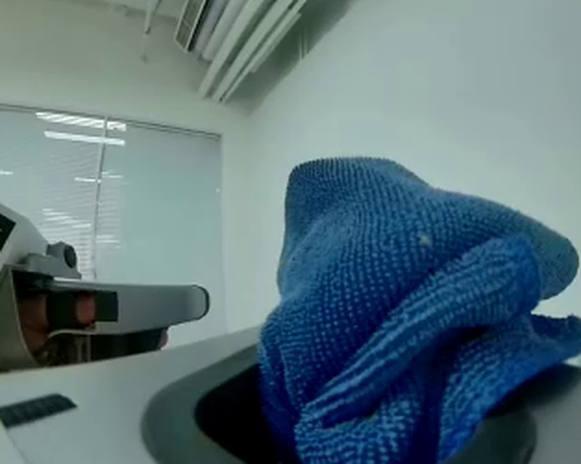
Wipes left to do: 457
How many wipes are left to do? 457 wipes
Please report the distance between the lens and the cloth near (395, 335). It's about 6 centimetres away.
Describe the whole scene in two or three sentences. A crumpled blue cloth with a bumpy texture rises out of a dark, rounded holder on a pale surface. A grey mechanical part reaches in from the left. Behind them are plain light walls, a glass panel with blinds, and some pipes or ducts near the ceiling.
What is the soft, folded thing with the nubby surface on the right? It is a cloth, possibly a microfiber towel.
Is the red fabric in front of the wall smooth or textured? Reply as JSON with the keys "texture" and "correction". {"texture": "bumpy", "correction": "The fabric is blue, not red."}
